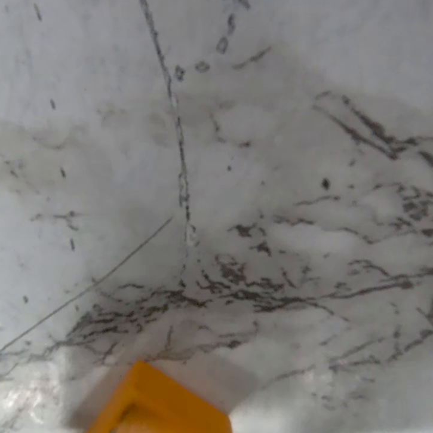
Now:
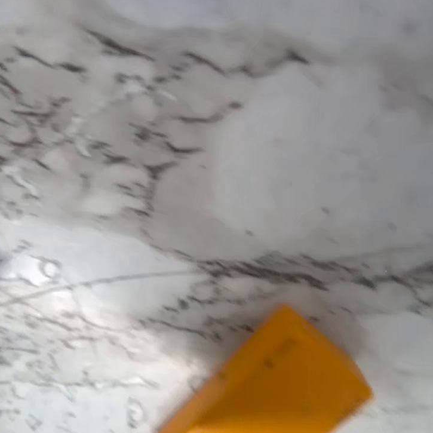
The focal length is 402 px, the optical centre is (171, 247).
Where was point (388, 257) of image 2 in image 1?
[43, 327]
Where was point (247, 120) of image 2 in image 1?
out of view
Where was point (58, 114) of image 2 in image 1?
out of view
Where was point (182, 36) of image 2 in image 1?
out of view
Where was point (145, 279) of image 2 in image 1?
out of view
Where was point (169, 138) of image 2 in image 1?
out of view
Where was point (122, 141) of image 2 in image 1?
out of view
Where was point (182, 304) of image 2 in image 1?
out of view
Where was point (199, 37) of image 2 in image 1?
out of view
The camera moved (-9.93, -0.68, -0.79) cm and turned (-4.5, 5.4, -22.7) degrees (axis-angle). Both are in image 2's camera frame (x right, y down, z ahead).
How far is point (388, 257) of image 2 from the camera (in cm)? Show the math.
Same point in image 1: (43, 327)
Lens distortion: small, but non-square pixels can throw off triangulation
Depth by eye ≈ 10.3 cm
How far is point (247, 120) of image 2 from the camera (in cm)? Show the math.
Same point in image 1: out of view, so can't triangulate
Depth by eye ≈ 9.5 cm
